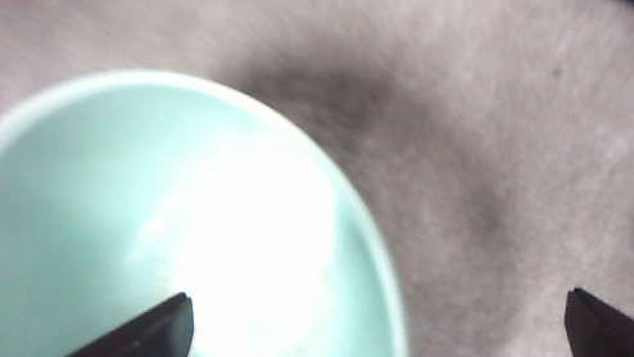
Query: What lateral correction lines the TCP up with the bowl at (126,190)? [m] Number only. Count right as positive.
Result: -0.072
Query: Camera distance of the bowl? [m] Number only.
Result: 0.163
